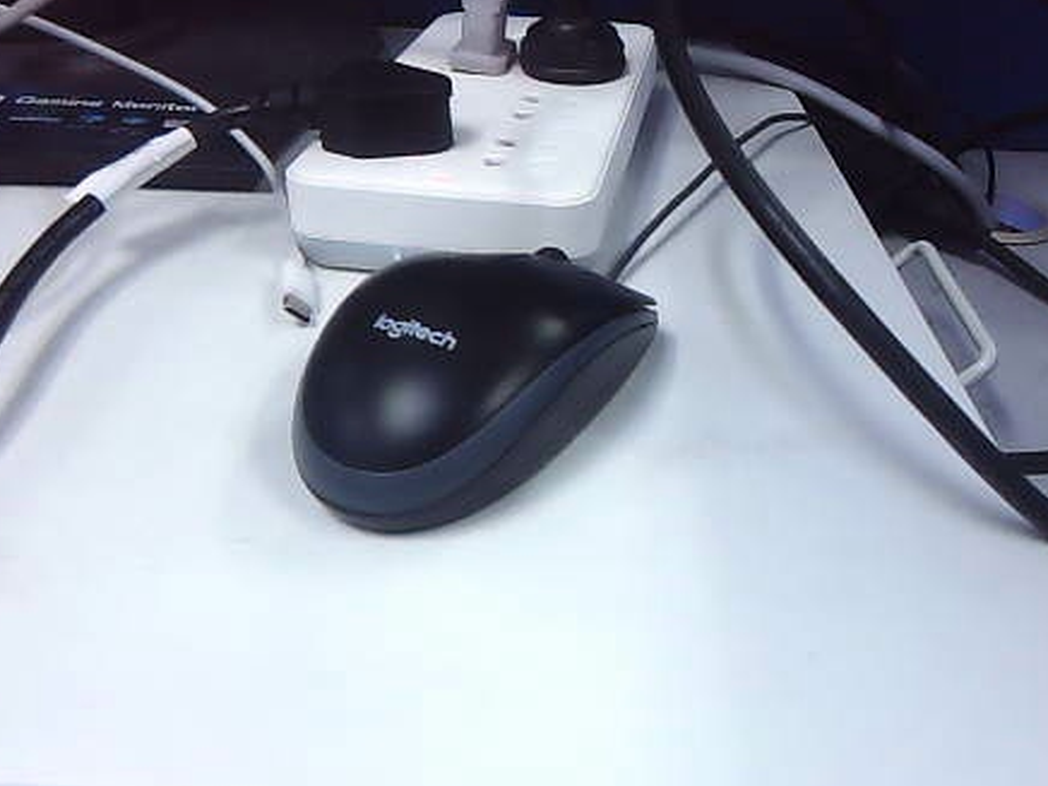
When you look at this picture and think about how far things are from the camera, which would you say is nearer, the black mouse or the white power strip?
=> black mouse
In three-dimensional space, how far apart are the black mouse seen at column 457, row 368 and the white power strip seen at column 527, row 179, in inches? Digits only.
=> 4.1
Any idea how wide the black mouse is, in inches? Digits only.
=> 2.3
